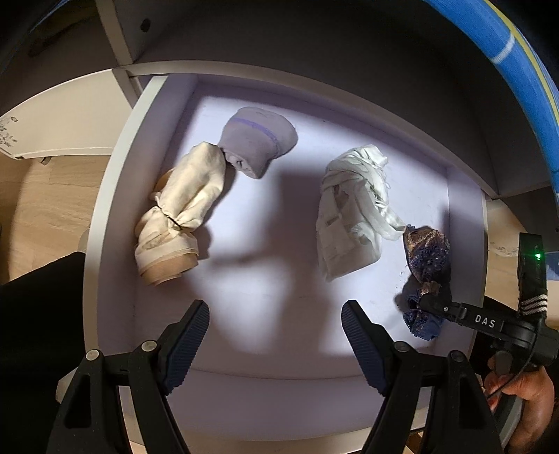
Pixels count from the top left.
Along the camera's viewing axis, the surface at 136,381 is 5 cm out.
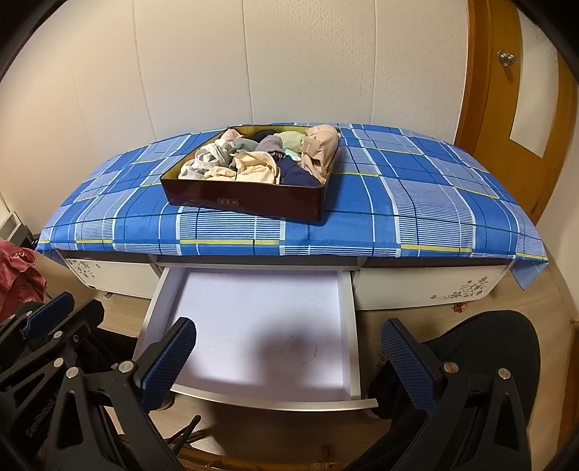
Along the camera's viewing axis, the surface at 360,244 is 30 cm out.
